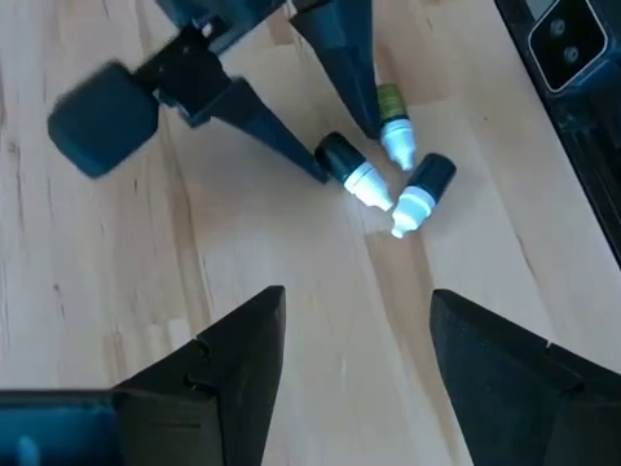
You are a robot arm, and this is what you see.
Input: Estimate the camera's range to the olive bottle at (x=392, y=104). (Unit: centimeters)
Output: 22.7
Input: What is the distance between the camera and the surface at (x=431, y=139) (centimeters)?
Output: 23.9
Input: Is the surface at (x=36, y=403) set back farther from the camera than the surface at (x=585, y=82)?
Output: No.
Input: If I'm looking through this camera, how far away is the surface at (x=560, y=372) (centimeters)?
Output: 6.3
Input: which one closer to camera, the surface at (x=281, y=150) or the surface at (x=357, y=130)?
Output: surface at (x=281, y=150)
Input: camera to the surface at (x=150, y=355) distance pls
(Unit: centimeters)
Output: 19.6
Input: Compute the norm of the vector from the surface at (x=560, y=372) to the olive bottle at (x=392, y=104). (Unit: centimeters)
Output: 18.8
Input: How far apart are the surface at (x=431, y=139) and the surface at (x=36, y=403) in real space, point to point (centimeters)?
Output: 23.5
